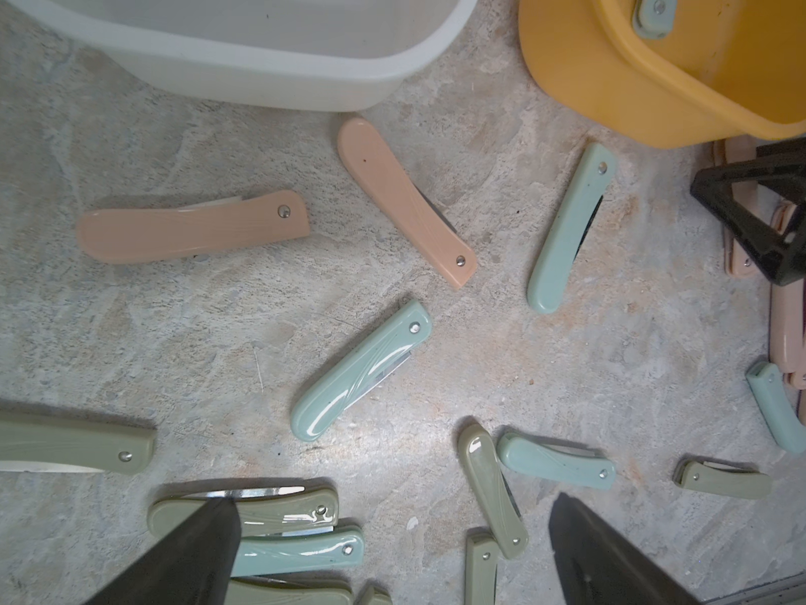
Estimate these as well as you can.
<question>I want to know how far the teal knife at [366, 366] is from the rounded yellow plastic storage box at [753, 68]. Give it in centimetres.</question>
<answer>Around 27.6cm.</answer>
<question>Does the teal knife at [366, 366] measure less than 5cm from side to side? Return a boolean.</question>
<answer>True</answer>
<question>How long is the teal knife at [366, 366] at its longest point in centimetres?</question>
<answer>Around 9.5cm.</answer>
<question>From where this photo was taken, how far away is the teal knife at [366, 366] in centimetres?</question>
<answer>Around 18.7cm.</answer>
